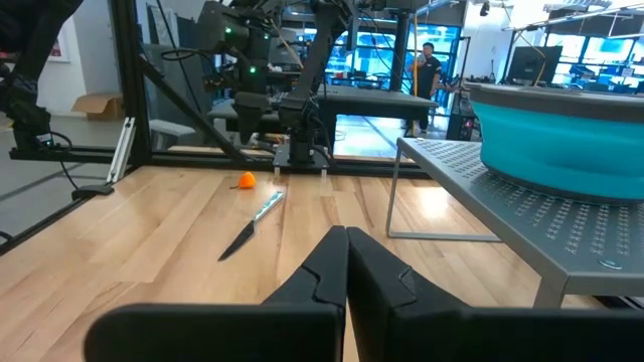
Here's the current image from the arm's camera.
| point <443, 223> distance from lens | 56 cm |
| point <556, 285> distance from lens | 17 cm |
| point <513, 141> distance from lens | 28 cm |
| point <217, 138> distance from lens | 74 cm |
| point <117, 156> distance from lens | 65 cm |
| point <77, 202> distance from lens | 54 cm |
